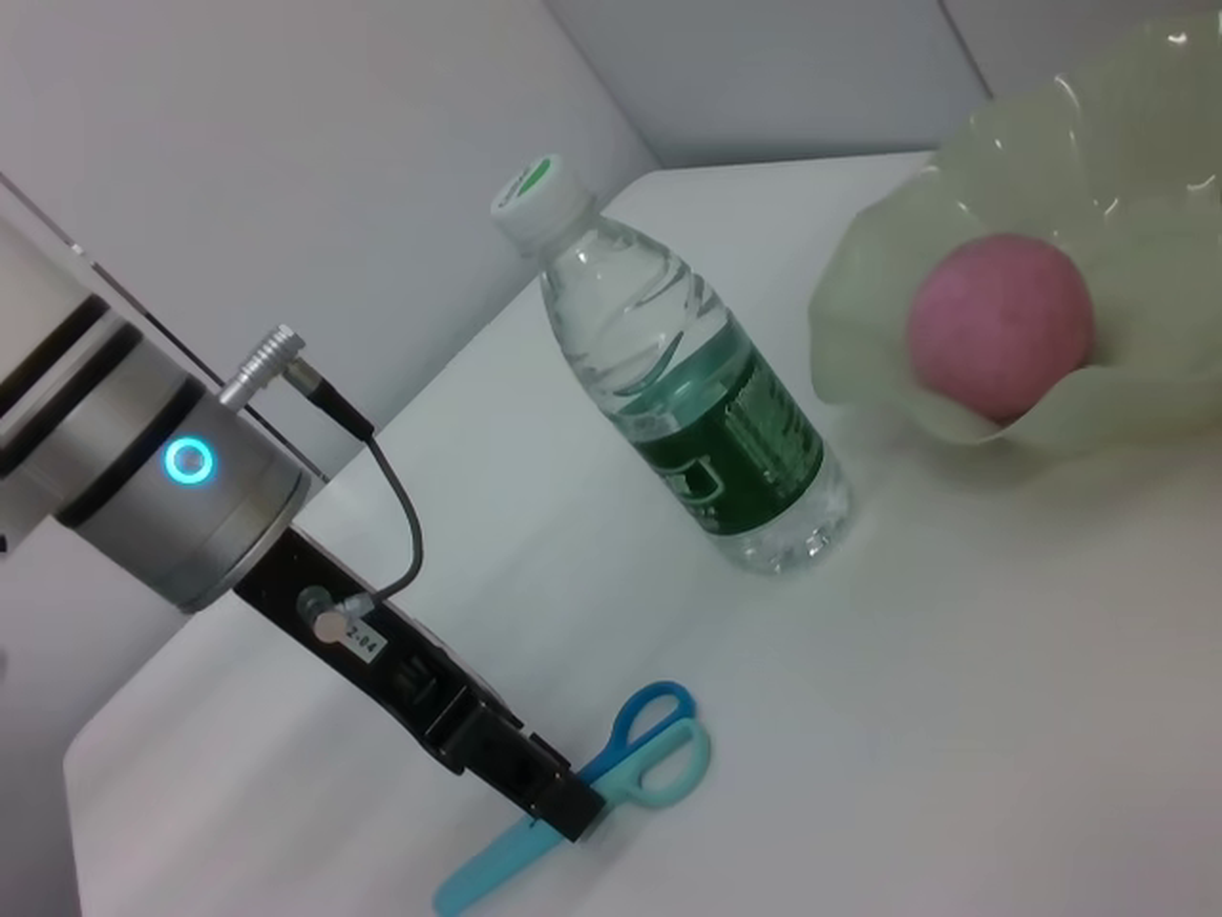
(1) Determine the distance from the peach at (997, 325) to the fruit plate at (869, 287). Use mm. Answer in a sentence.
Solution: Measured point to point, the peach and the fruit plate are 86 millimetres apart.
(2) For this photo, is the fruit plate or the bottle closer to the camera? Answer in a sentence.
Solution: Between the fruit plate and the bottle, the one that comes first in depth is the bottle.
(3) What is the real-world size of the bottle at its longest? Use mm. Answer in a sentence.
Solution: End to end, the bottle spans about 180 millimetres.
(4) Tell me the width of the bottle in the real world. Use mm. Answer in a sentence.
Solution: To grasp the bottle, the gripper must open about 58 millimetres.
